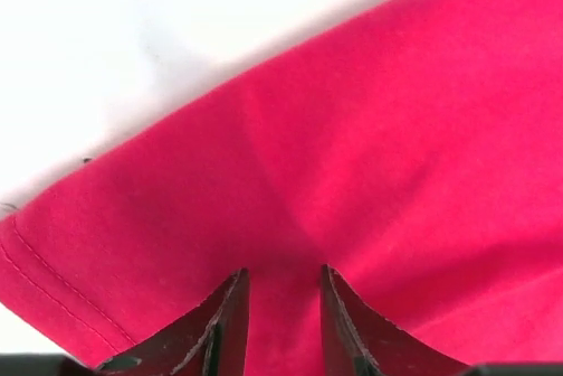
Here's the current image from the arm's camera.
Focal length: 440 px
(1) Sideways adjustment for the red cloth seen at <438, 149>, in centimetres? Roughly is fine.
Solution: About 5 centimetres to the right.
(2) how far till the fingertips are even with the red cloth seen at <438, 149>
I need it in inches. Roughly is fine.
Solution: Approximately 1 inch.
